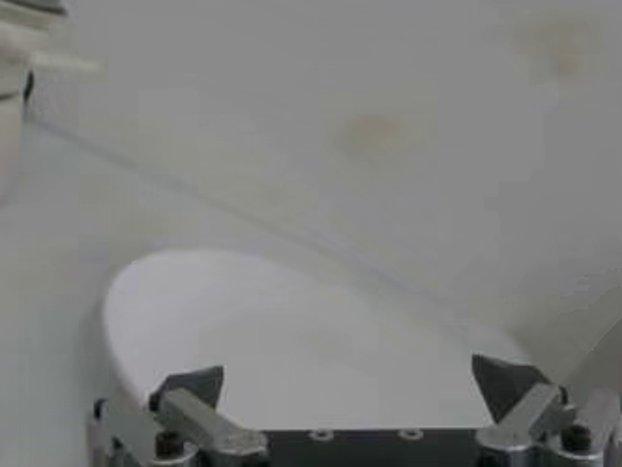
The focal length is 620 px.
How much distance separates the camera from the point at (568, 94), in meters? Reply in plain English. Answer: Seen from the camera, the point at (568, 94) lies at a depth of 0.677 meters.
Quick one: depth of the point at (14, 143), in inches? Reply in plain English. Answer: In this image, the depth of the point at (14, 143) is roughly 16.9 inches.
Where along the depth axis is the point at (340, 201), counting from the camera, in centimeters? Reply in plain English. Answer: The point at (340, 201) is at a depth of 70.5 centimeters.
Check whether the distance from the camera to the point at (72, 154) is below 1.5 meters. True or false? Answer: true
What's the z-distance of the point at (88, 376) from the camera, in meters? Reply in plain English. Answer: The point at (88, 376) has a depth from the camera of 0.319 meters.
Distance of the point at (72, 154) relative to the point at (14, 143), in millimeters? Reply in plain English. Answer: The real-world distance between the point at (14, 143) and the point at (72, 154) is approximately 221 millimeters.
